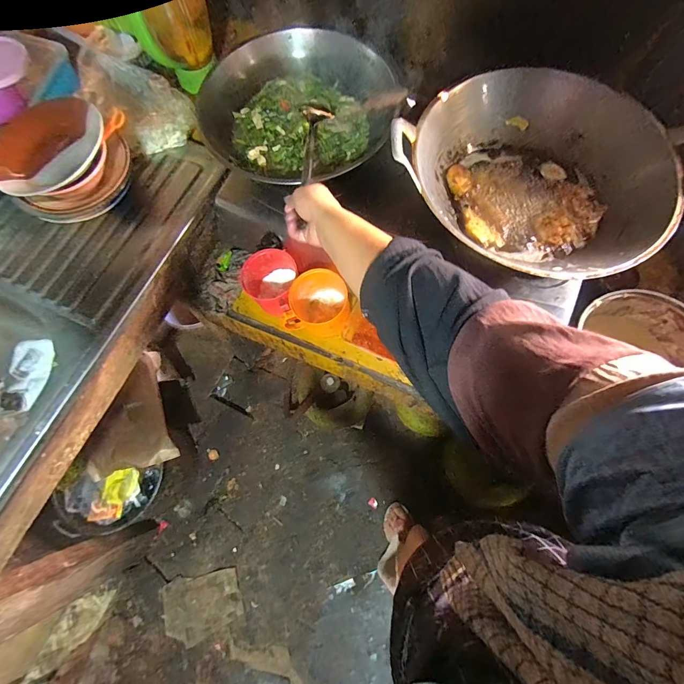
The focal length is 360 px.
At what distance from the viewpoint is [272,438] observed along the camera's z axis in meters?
1.322

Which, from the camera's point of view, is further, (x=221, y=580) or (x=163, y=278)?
(x=221, y=580)

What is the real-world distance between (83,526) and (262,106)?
3.978 feet

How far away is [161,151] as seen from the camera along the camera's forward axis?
0.747 metres

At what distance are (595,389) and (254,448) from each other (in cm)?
126.9

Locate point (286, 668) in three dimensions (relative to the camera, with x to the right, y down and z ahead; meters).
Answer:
(-0.164, 0.965, 1.061)

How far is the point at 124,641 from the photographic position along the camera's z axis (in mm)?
1123

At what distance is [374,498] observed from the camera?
1209mm

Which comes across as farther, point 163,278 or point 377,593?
point 377,593

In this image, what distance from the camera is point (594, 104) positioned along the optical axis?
0.587 m

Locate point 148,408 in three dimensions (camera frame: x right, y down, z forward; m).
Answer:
(-0.587, 0.201, 1.089)

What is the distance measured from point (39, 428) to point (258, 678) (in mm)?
1003

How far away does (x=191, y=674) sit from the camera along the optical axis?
1062 millimetres

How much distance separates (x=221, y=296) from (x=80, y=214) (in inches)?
11.11

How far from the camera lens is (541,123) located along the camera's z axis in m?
0.635

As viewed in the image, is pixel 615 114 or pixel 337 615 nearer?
pixel 615 114

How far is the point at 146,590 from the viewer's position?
3.872 feet

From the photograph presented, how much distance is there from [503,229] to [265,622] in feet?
4.212

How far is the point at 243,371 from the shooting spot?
4.721 feet

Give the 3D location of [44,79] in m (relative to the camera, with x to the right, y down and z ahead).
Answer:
(-0.553, -0.487, 0.666)

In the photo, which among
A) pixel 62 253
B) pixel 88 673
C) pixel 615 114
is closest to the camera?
pixel 615 114

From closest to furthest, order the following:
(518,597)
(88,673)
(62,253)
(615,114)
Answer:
1. (518,597)
2. (615,114)
3. (62,253)
4. (88,673)

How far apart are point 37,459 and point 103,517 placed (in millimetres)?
539
